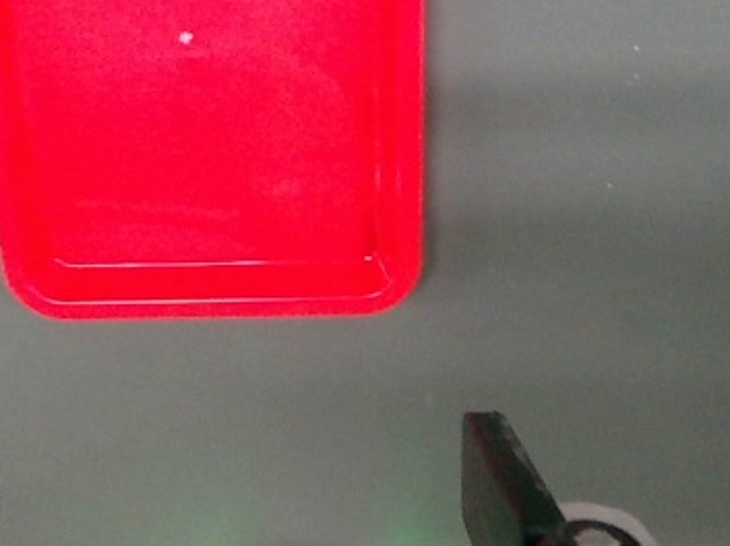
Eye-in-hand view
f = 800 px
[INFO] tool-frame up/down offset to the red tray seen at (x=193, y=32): up 11.3 cm
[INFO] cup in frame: NO
